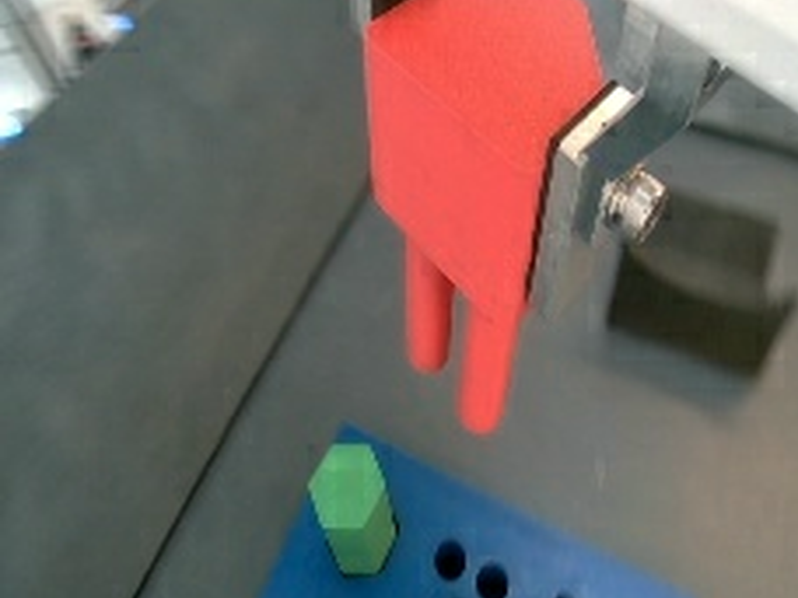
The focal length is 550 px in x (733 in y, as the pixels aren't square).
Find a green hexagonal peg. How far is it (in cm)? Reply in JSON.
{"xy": [351, 494], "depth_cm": 29.1}
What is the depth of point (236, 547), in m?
0.386
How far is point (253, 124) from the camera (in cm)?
47.7
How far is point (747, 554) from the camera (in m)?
0.362
